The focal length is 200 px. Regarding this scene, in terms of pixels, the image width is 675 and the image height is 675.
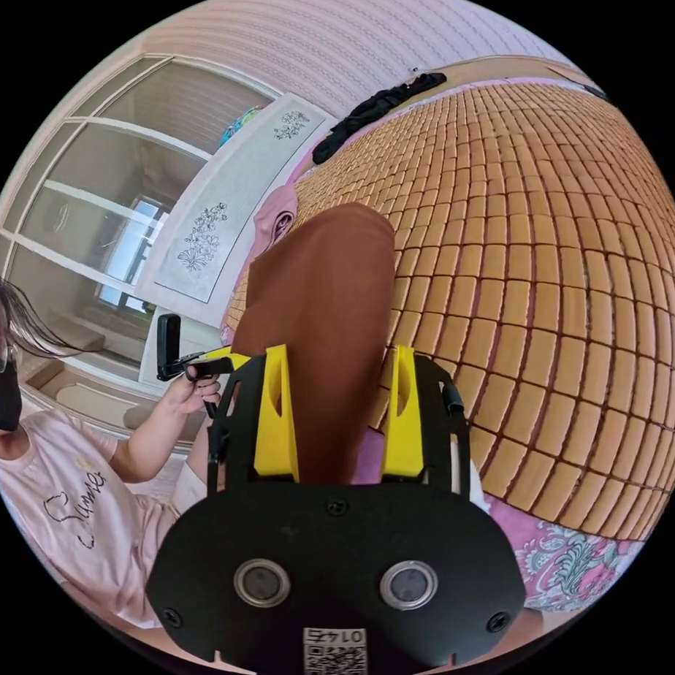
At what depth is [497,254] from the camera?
142 millimetres

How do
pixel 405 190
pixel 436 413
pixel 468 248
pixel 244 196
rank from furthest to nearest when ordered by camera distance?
pixel 244 196 > pixel 405 190 > pixel 468 248 > pixel 436 413

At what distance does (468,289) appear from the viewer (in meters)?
0.157

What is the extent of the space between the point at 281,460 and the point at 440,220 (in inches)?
10.56

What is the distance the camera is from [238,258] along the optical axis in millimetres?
1062

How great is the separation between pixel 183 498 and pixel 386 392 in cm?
49.2

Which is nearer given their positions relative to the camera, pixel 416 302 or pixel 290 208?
pixel 416 302

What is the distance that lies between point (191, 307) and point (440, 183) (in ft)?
4.016

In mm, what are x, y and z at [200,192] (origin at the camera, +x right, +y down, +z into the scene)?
(-773, -829, 834)

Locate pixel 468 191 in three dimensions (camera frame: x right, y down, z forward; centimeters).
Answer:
(16.2, -18.4, 18.5)

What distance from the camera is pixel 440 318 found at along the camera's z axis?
169 millimetres

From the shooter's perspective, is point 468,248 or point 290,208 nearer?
point 468,248

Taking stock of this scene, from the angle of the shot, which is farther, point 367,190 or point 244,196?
point 244,196

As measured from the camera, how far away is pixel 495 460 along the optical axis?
0.327 ft

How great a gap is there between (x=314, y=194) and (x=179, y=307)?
3.024ft

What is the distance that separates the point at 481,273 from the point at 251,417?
0.201m

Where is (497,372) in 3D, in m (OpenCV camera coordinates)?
(0.118, 0.025, 0.121)

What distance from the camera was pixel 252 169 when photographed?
0.948m

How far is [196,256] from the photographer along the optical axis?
929mm

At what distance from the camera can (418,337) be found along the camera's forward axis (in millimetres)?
180

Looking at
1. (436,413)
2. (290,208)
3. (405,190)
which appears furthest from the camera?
(290,208)

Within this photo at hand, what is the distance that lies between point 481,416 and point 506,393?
0.025 meters

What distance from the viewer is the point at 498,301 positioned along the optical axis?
5.26 inches
